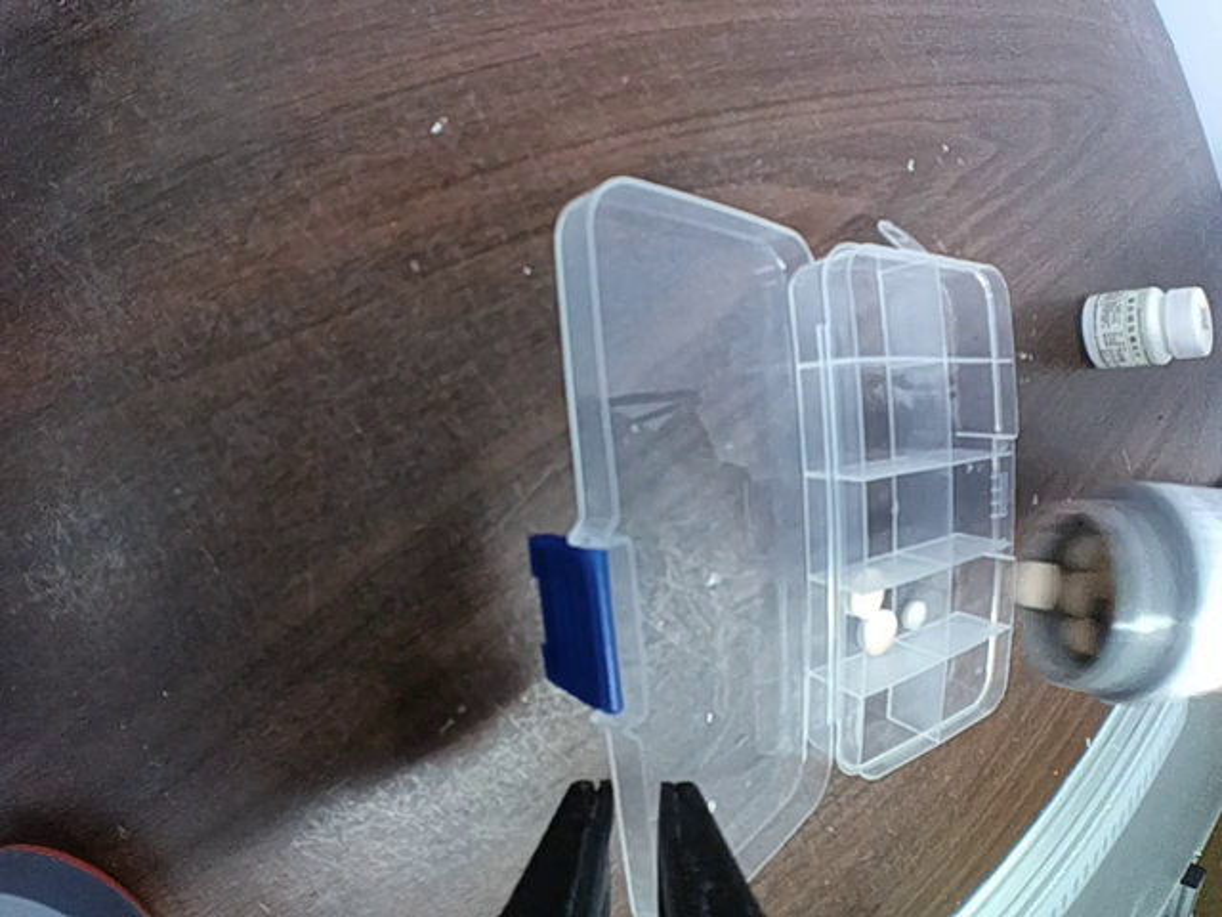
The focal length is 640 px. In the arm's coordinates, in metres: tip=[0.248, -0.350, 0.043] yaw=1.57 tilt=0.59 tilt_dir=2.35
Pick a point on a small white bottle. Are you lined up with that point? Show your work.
Small white bottle: pixel (1148, 325)
Where the gripper would land: (561, 731)
Error right in the picture: about 0.206 m
Error up in the picture: about 0.107 m
Picture right, in the arm's axes = (cos(yaw), sin(yaw)) = (cos(1.57), sin(1.57)) = (0.001, 1.000)
Picture up, in the arm's axes = (-sin(yaw), cos(yaw)) = (-1.000, 0.001)
Move = error right * picture right + error up * picture up = 0.206 * (0.001, 1.000) + 0.107 * (-1.000, 0.001) = (-0.107, 0.206) m
New position = tip + move = (0.248, -0.350) + (-0.107, 0.206) = (0.141, -0.144) m
Length of the move = sqrt((-0.107)^2 + 0.206^2) = 0.232 m
Lined up (within 0.02 m)? 0.232 >= 0.02, so no
